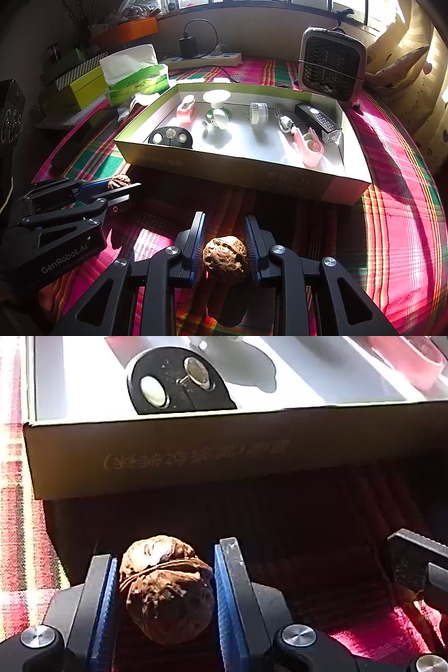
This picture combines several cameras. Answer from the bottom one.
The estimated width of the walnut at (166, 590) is 0.9 in.
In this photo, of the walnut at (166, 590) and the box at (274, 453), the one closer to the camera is the walnut.
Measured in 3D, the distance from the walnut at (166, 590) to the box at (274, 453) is 2.6 in.
